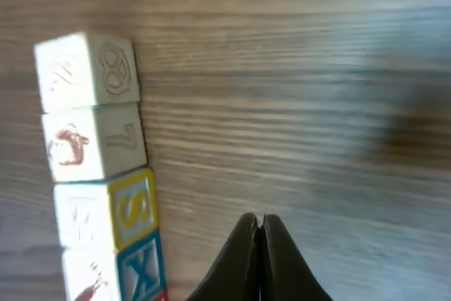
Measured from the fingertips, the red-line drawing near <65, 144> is 4 inches away.
